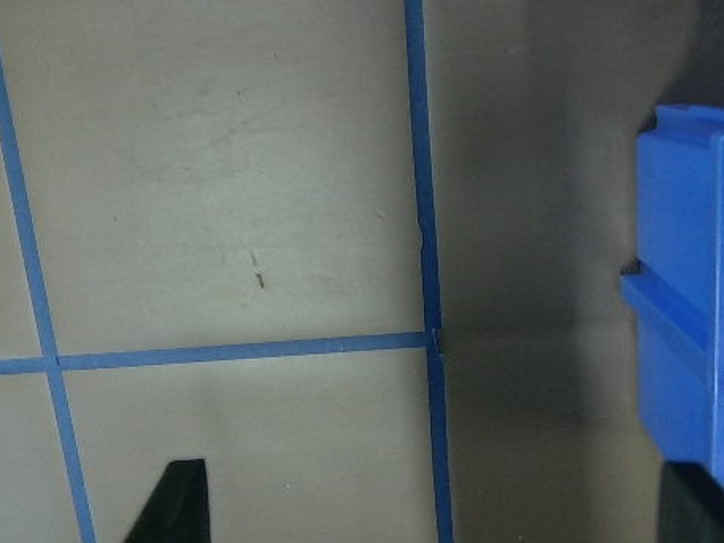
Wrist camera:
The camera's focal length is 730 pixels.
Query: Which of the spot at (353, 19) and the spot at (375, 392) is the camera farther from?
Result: spot at (375, 392)
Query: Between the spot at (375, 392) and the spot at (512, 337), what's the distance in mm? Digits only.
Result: 90
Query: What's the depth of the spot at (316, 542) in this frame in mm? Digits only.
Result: 491
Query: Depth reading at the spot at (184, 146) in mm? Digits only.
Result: 421
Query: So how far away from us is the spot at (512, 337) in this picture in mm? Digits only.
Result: 444
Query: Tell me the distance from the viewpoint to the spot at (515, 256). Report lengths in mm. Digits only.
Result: 430
